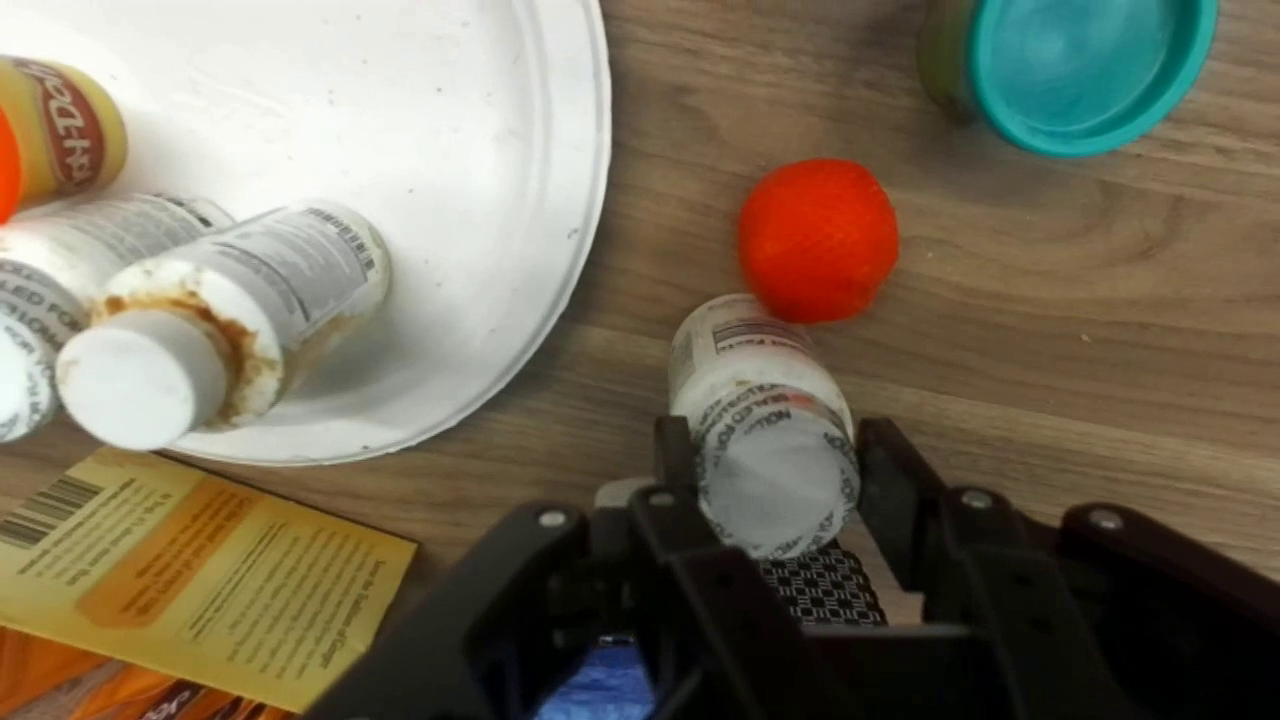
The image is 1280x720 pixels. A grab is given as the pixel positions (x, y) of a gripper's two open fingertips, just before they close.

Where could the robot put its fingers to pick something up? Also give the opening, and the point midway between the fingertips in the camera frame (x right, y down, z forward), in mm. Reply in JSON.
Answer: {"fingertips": [[796, 71], [811, 372]], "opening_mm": 89, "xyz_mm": [47, -38, 214]}

